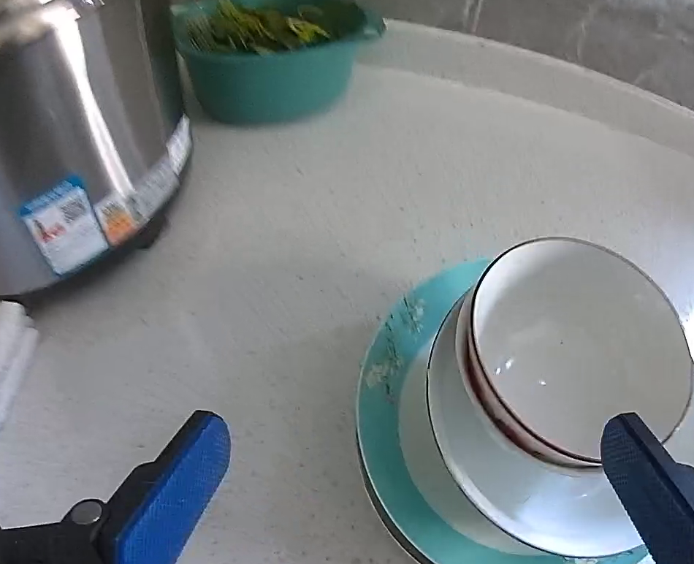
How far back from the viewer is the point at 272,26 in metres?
0.409

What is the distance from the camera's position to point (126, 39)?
0.222 metres

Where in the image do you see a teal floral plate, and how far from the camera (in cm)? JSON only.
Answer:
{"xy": [386, 368], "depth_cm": 24.9}

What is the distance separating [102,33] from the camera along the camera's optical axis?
0.202m

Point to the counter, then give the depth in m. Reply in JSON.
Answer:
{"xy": [298, 229], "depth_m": 0.368}

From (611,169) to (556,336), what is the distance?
0.342 meters

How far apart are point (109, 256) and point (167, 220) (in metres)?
0.084

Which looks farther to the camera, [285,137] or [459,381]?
[285,137]

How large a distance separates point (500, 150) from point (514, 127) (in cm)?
6.2

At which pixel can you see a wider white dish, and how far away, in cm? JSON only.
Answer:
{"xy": [502, 478], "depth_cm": 16.9}

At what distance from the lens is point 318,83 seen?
1.361ft

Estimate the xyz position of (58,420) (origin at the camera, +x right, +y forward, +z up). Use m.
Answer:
(-0.206, 0.258, -0.092)

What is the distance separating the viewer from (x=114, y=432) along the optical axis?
0.258m

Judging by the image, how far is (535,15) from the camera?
17.62 inches

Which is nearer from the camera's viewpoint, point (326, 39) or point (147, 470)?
point (147, 470)

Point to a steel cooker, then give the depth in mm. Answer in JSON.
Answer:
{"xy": [57, 134], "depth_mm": 211}

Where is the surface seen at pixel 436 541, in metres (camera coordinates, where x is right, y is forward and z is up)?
(0.039, 0.188, -0.125)

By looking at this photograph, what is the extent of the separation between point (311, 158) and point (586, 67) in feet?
1.237

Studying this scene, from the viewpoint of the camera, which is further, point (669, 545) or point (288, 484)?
point (288, 484)

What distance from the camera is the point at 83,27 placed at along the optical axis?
18.7cm

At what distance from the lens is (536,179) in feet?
1.407
